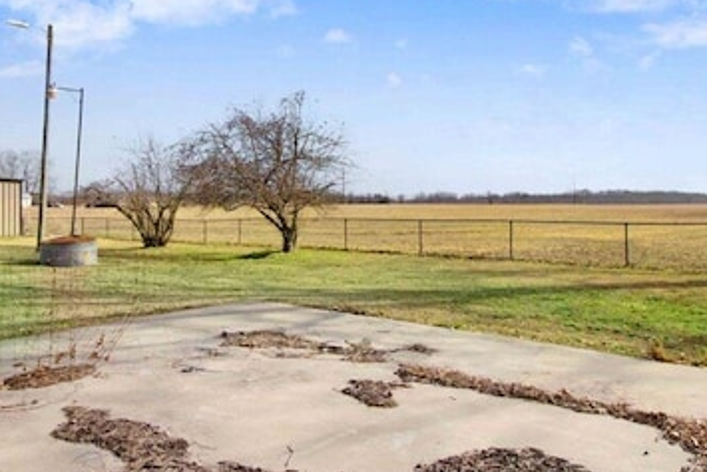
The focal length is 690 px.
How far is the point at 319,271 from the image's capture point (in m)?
15.5

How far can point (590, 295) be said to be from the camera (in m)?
11.6

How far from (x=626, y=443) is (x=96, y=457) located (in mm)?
3007

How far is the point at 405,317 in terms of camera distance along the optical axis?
353 inches

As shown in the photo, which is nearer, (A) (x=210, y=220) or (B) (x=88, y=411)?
(B) (x=88, y=411)

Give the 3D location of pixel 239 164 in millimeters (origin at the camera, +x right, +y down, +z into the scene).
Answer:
(-3414, -2139, 20316)

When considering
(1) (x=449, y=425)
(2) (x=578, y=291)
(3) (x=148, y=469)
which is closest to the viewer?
(3) (x=148, y=469)

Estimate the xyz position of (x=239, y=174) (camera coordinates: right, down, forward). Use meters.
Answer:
(-3.41, -1.84, 20.31)

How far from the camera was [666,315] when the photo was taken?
9767 mm

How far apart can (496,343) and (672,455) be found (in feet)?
10.4

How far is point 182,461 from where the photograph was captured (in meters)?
3.77

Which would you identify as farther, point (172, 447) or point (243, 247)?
point (243, 247)

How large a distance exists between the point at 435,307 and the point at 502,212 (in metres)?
72.2

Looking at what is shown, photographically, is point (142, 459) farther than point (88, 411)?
No

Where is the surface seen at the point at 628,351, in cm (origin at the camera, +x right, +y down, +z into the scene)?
(268, 112, 730)

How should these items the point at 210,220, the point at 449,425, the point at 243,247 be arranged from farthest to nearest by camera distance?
the point at 210,220
the point at 243,247
the point at 449,425

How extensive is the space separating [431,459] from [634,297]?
853cm

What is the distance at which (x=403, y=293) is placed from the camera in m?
11.6

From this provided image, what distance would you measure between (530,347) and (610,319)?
8.74 ft

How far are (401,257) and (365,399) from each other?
1411cm

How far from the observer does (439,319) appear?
8.93 metres

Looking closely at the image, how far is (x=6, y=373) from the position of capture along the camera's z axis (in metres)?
5.56

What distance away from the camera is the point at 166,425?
4364mm
